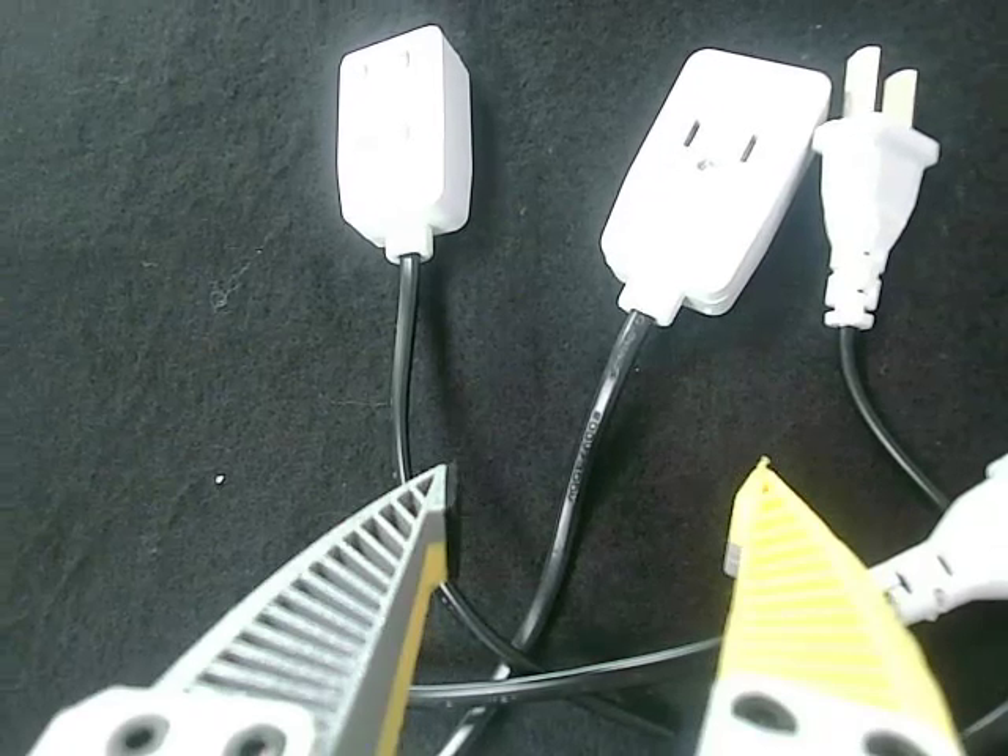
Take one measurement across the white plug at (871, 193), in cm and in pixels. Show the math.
Physical size ≈ 1.9 cm
Edge pixels: (822, 174), (913, 209)
Size in the image = √((913 − 822)² + (209 − 174)²) = 97 px
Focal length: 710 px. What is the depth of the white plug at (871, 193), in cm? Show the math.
Distance = focal length × physical size ÷ size in the image = 710 × 1.9 ÷ 97 = 13.9 cm
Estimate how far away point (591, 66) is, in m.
0.178
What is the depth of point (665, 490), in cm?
14.7
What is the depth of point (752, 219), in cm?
13.9
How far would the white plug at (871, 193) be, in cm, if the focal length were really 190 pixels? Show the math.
Distance = focal length × physical size ÷ size in the image = 190 × 1.9 ÷ 97 = 3.7 cm
